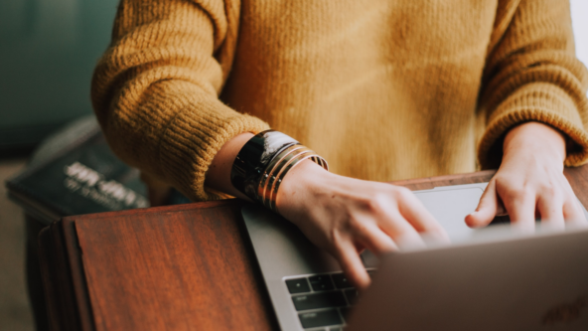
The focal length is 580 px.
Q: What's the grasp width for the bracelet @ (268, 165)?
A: roughly 6.7 centimetres
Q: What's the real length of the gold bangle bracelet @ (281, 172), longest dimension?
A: close to 6.2 centimetres
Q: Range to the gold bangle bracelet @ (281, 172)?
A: About 50.0 centimetres.
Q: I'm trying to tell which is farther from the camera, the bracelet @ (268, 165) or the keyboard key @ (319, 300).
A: I think the bracelet.
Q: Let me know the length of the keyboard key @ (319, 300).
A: I make the keyboard key @ (319, 300) about 3.7 centimetres.
